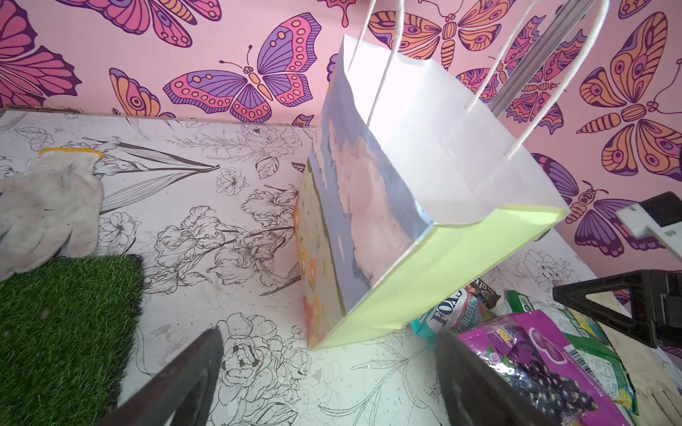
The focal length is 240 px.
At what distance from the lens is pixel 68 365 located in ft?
0.762

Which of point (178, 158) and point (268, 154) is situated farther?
point (268, 154)

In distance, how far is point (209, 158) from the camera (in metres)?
0.452

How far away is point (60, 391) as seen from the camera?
0.727 ft

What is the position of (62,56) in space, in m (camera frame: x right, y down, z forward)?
(-0.449, -0.240, 0.400)

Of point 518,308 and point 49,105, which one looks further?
point 49,105

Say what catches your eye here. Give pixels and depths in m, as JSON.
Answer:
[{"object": "bag", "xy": [443, 279], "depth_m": 0.178}]

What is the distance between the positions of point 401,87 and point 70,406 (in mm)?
434

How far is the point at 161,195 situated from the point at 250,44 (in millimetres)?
310

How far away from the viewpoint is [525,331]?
29.0cm

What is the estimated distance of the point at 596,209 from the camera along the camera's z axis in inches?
22.44

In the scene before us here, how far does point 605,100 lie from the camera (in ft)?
1.798

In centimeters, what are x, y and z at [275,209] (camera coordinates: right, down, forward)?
(-9.5, 0.1, 42.1)

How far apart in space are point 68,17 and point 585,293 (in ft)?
2.565

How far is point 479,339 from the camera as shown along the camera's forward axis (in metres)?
0.275

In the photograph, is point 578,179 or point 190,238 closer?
point 190,238

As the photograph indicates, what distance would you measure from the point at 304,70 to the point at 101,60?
1.185 ft

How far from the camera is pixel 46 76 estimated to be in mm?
412
